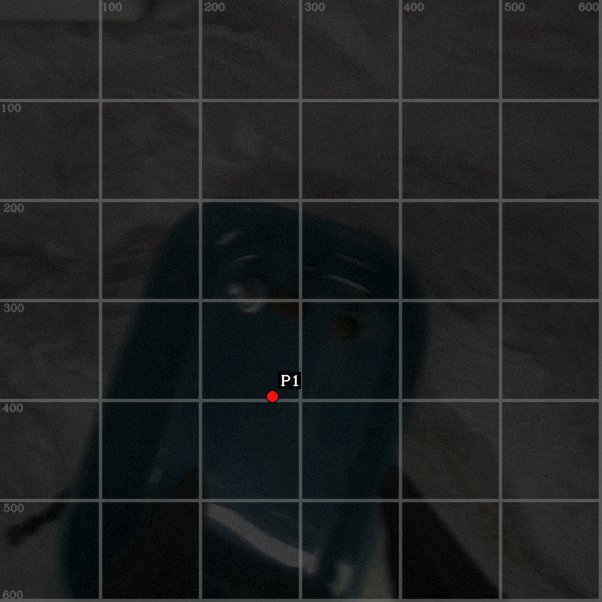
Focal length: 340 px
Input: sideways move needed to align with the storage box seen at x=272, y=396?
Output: left by 0.7 inches
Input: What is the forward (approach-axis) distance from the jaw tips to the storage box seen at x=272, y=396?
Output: 4.9 inches
